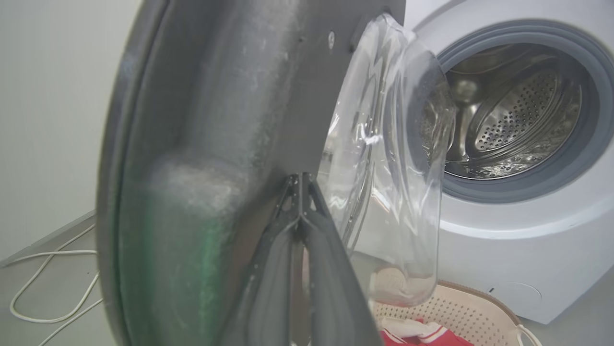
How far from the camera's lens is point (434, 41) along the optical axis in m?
0.418

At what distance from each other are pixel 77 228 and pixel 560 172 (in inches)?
53.85

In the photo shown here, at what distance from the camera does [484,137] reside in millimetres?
776

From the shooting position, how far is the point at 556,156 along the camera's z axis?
0.436m

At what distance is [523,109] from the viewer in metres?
0.700

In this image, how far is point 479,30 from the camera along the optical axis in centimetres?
38.5

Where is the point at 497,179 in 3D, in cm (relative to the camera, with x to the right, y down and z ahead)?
(40.6, 3.0, 49.0)

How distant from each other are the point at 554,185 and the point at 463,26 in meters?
0.349

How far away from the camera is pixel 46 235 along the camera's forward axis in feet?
2.410

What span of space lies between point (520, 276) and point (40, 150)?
124.8 centimetres

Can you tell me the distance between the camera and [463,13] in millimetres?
383

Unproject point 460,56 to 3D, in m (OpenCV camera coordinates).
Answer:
(0.276, -0.194, 0.412)

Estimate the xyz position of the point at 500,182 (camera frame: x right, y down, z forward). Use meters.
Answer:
(0.413, 0.035, 0.490)

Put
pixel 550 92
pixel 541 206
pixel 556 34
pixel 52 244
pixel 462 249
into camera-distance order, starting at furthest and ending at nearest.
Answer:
pixel 52 244, pixel 550 92, pixel 462 249, pixel 541 206, pixel 556 34

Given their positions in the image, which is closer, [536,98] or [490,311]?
[490,311]

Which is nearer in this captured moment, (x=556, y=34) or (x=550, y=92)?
(x=556, y=34)

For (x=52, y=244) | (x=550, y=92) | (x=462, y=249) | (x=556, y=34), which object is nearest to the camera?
(x=556, y=34)

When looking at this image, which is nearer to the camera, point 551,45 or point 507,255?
point 551,45

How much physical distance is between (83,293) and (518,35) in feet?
3.775

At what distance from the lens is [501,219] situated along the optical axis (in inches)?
19.68

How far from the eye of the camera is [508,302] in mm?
563

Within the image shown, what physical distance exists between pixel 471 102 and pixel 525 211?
41.4 cm

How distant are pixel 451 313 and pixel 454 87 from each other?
0.644m
